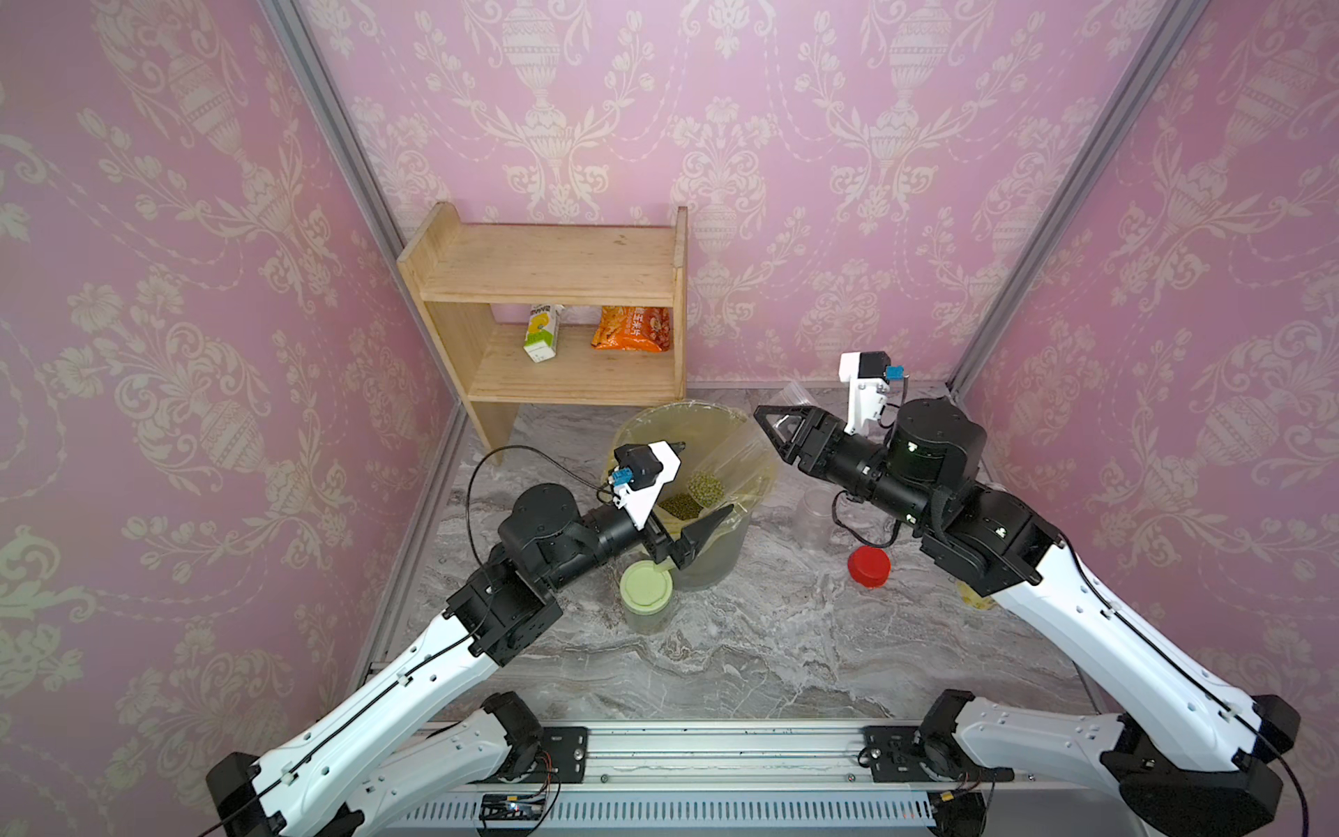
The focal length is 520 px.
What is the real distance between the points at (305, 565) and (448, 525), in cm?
26.1
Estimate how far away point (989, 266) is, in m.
1.022
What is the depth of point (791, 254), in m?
0.996
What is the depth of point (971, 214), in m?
0.938
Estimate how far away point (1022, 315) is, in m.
1.045
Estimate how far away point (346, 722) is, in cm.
42.2
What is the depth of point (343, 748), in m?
0.412
